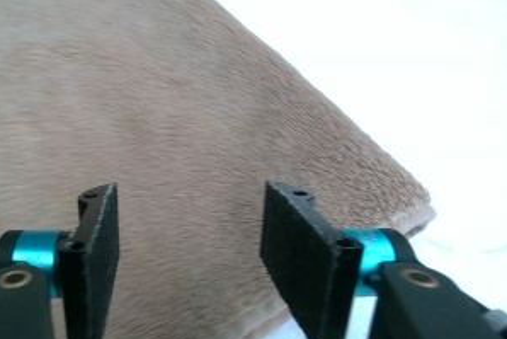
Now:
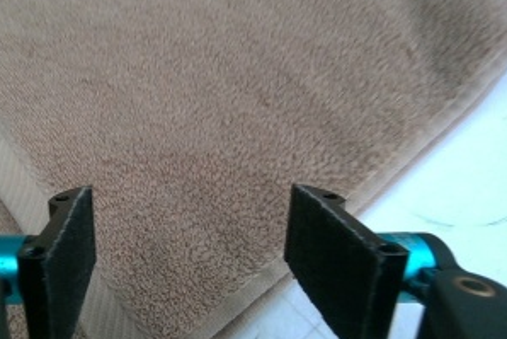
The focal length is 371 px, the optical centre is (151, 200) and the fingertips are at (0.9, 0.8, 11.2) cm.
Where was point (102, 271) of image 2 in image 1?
[122, 269]
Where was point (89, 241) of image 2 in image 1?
[115, 237]
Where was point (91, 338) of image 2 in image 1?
[116, 334]
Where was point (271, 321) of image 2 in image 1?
out of view
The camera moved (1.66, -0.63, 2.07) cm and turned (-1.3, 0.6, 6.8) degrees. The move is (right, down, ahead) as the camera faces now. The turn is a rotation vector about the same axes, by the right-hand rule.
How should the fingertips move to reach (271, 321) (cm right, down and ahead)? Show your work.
Same point in image 1: out of view, so can't triangulate
Depth by eye ≈ 12.7 cm
Right of the camera = (x − centre x) × depth / focal length = (271 − 151) × 12.7 / 371 = 4.1 cm
Down from the camera = (y − centre y) × depth / focal length = (321 − 200) × 12.7 / 371 = 4.1 cm
From the fingertips = (right, down, depth) − fingertips = (4.1, 4.1, 12.7) − (0.9, 0.8, 11.2) = (3.2, 3.3, 1.5) cm
Between the fingers? no
